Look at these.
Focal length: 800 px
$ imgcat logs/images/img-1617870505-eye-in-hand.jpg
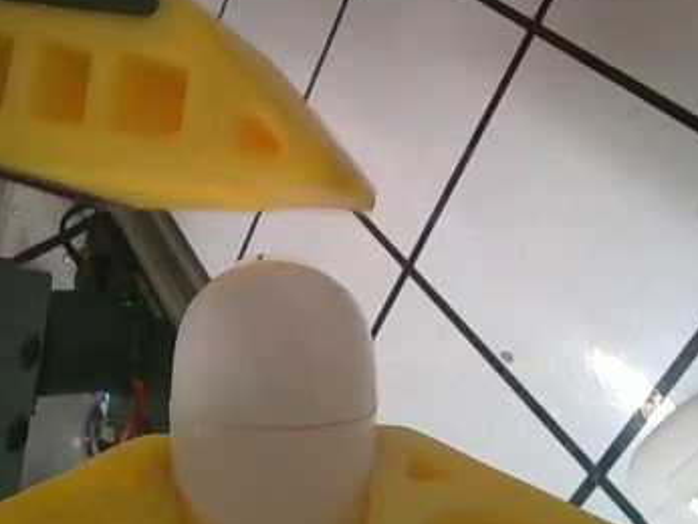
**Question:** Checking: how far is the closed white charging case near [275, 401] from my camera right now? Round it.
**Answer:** About 0.08 m from the camera.

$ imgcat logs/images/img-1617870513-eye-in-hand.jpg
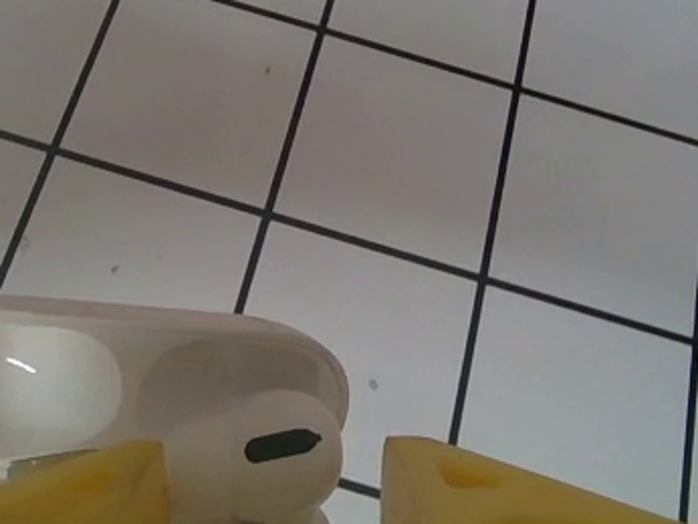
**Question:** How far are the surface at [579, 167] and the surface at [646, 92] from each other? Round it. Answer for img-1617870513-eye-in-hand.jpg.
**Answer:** ~0.06 m

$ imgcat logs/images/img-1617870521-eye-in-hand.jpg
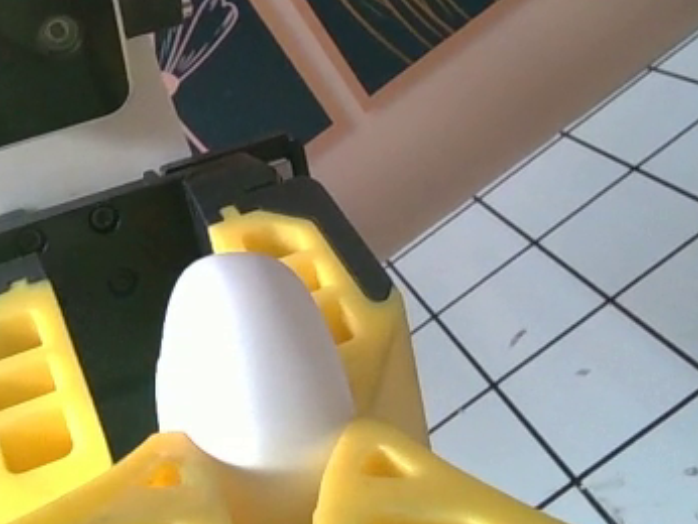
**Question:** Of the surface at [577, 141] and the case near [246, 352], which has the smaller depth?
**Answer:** The case near [246, 352] is closer to the camera.

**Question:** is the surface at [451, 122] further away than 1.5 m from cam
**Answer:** no

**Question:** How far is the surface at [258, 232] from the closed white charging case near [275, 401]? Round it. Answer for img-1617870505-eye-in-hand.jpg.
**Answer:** I'd say 0.32 m.

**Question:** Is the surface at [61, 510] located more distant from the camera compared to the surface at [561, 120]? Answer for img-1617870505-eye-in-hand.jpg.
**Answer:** no

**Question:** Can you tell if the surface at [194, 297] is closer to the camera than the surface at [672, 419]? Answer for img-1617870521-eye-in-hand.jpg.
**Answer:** yes

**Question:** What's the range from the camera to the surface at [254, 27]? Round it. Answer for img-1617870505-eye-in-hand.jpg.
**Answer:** The surface at [254, 27] sits about 0.40 m away.

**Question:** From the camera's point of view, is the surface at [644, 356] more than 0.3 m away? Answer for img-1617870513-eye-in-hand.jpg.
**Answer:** yes

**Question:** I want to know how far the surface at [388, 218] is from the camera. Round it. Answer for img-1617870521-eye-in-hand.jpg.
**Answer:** Roughly 0.82 m from the viewpoint.

